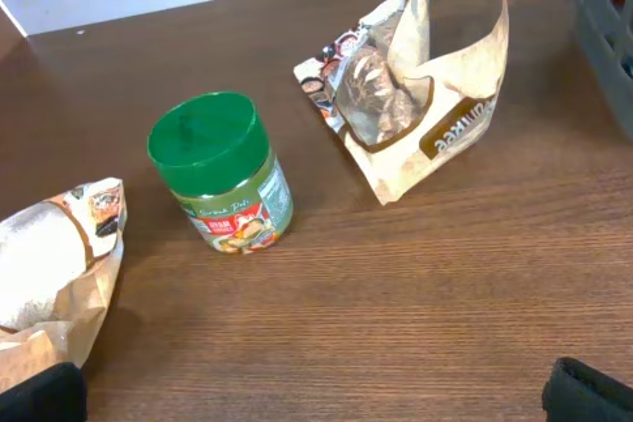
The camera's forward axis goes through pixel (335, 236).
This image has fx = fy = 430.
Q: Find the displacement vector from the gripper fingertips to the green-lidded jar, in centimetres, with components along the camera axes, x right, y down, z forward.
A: -6.6, -8.1, 13.3
